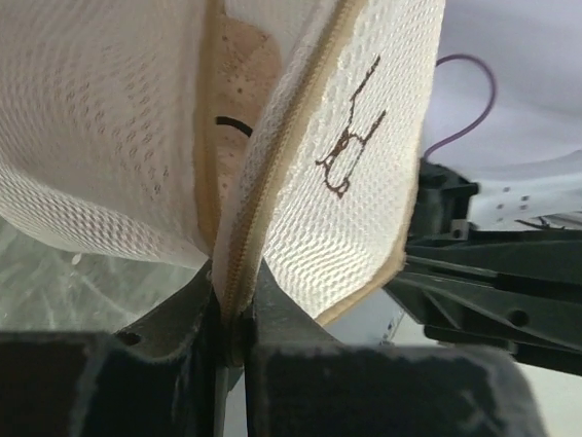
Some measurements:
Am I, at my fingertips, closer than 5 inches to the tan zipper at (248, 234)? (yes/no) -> yes
